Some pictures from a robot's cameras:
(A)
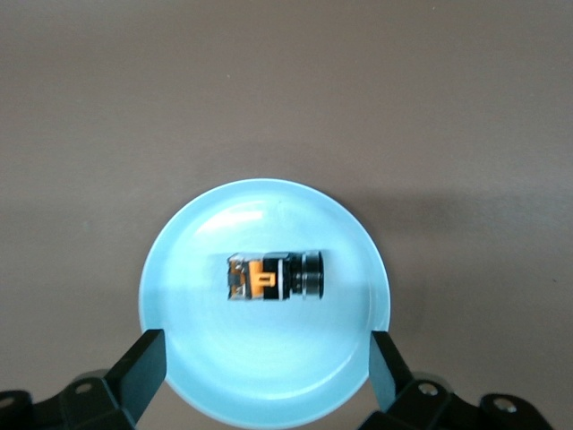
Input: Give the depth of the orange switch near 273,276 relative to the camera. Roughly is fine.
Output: 236 millimetres
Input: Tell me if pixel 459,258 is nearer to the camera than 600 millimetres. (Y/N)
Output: Y
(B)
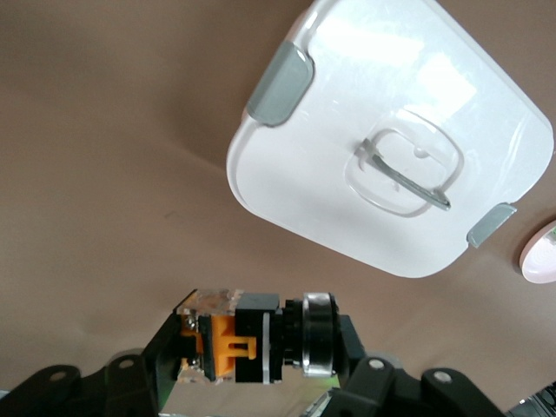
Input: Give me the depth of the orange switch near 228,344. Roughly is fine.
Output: 132 millimetres
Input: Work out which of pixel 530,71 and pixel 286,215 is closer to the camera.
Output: pixel 286,215
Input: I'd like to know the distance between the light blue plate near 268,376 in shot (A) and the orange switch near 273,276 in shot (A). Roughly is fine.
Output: 90 millimetres
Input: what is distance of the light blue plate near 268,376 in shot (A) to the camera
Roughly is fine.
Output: 268 millimetres
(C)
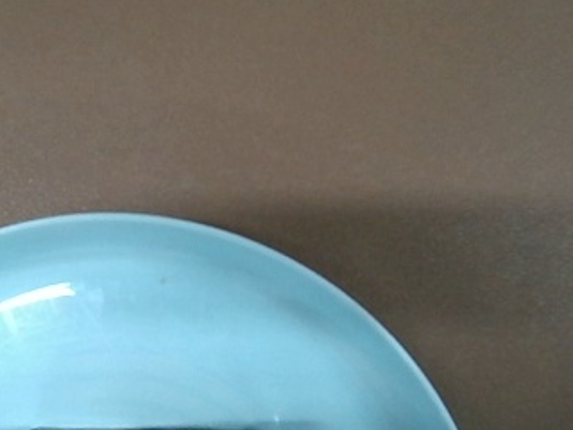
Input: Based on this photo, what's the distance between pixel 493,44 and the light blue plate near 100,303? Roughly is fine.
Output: 123 millimetres
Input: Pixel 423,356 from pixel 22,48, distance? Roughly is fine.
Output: 134 millimetres
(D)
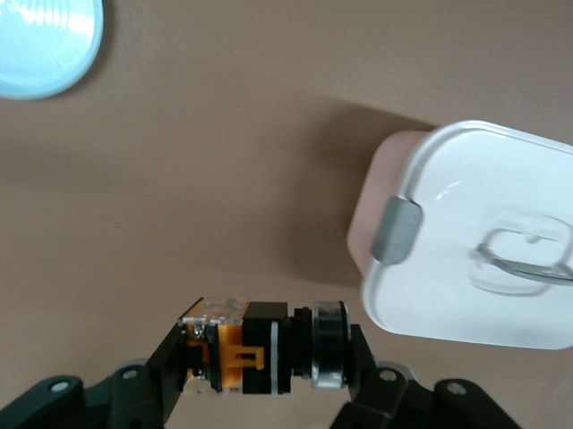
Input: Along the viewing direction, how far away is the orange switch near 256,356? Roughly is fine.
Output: 131 millimetres
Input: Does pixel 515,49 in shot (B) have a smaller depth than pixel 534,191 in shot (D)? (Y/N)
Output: N
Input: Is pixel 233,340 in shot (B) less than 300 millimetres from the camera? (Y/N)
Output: Y
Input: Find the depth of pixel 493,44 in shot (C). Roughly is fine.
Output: 196 millimetres
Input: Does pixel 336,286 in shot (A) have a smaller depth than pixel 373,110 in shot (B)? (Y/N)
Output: Y
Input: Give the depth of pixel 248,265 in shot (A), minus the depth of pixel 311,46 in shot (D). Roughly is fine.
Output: -169 millimetres
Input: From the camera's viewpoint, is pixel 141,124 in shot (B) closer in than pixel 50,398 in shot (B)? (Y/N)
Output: N
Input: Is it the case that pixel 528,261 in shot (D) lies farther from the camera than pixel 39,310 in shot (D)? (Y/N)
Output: N
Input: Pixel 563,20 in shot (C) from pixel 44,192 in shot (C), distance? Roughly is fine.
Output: 145 millimetres
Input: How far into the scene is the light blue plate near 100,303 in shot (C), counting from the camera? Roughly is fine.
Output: 170 millimetres
